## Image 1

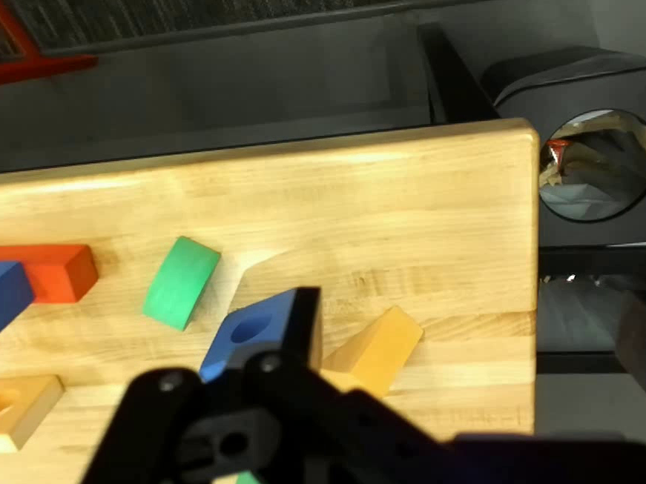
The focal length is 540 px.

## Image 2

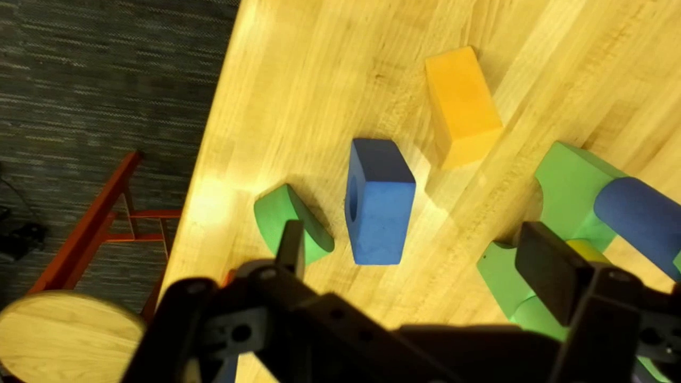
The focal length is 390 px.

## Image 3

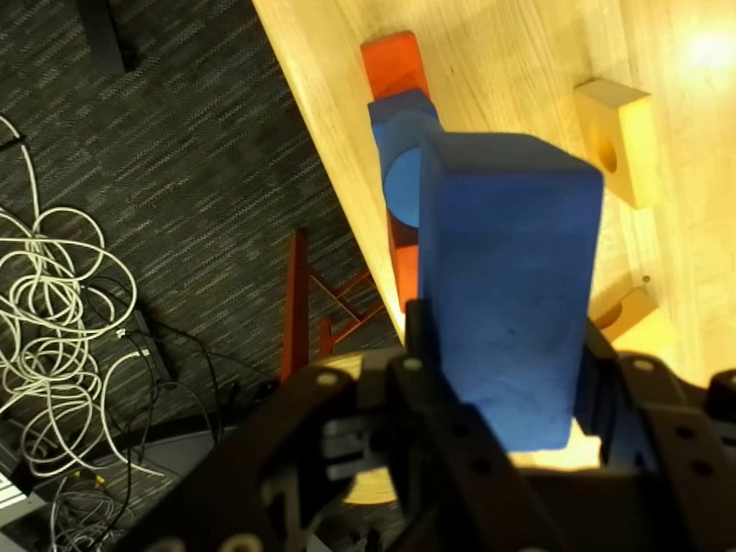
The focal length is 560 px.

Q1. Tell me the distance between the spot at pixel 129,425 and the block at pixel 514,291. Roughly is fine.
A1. Close to 1830mm.

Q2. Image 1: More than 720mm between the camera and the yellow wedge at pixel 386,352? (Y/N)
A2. N

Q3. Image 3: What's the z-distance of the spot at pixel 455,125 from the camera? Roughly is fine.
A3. Close to 427mm.

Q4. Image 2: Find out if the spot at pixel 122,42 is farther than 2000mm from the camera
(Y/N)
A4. N

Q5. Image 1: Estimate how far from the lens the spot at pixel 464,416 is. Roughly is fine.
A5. It's about 510mm away.

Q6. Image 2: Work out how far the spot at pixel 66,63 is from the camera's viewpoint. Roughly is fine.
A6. Its depth is about 1165mm.

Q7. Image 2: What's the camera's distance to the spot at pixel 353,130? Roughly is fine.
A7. Maybe 329mm.

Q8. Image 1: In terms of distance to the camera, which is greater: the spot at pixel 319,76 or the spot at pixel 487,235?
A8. The spot at pixel 319,76, I'd say.

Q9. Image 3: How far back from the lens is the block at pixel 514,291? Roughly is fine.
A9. It's roughly 132mm from the lens.

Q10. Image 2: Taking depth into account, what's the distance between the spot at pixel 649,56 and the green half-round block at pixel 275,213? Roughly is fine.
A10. approx 335mm

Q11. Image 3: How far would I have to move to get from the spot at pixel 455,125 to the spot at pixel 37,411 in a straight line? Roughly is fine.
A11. About 1681mm apart.

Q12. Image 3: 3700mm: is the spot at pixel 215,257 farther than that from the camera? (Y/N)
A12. N

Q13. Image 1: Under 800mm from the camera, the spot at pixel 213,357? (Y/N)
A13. Y

